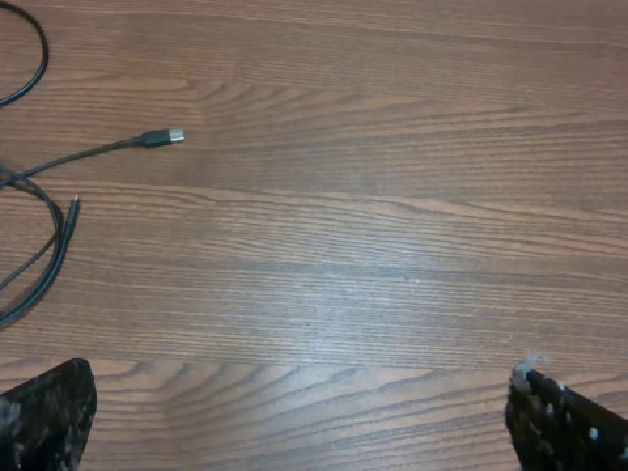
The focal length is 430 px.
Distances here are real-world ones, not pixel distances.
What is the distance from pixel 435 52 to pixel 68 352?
48.2cm

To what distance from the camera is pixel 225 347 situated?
361 mm

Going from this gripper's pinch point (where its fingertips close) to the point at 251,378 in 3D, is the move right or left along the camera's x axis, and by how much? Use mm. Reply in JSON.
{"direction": "left", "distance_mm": 50}

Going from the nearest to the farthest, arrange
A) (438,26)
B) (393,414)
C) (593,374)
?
(393,414), (593,374), (438,26)

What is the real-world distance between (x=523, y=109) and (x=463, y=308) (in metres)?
0.244

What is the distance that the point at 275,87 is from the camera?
0.451m

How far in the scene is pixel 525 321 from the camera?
399 mm

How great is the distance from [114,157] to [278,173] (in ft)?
0.518

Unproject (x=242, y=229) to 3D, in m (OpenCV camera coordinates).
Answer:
(-0.067, -0.005, 0.396)

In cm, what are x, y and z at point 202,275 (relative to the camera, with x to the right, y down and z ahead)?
(-10.0, 3.6, 37.8)

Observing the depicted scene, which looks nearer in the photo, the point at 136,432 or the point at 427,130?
the point at 136,432

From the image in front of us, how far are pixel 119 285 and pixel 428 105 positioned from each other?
0.362 meters

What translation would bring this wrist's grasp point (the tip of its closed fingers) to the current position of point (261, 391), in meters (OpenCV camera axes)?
(-0.042, 0.097, 0.258)

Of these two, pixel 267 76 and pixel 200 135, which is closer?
pixel 200 135

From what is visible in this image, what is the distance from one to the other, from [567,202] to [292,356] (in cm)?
32.5

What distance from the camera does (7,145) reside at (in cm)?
39.7

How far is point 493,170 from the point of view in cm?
44.7

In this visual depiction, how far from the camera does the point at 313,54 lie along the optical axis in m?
0.471

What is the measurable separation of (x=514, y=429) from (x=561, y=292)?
37.3cm

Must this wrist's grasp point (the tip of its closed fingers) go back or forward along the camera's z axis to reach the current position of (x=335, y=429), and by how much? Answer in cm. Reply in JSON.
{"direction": "forward", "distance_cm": 25.6}

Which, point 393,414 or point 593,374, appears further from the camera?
point 593,374

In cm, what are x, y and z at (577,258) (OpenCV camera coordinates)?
(26.3, 2.3, 42.5)

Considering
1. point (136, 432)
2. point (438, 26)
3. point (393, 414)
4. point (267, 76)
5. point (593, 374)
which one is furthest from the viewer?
point (438, 26)

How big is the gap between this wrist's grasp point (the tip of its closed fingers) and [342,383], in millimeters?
284

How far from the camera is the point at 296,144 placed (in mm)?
431

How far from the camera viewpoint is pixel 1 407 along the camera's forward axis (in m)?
0.068

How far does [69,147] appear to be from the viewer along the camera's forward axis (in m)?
0.404
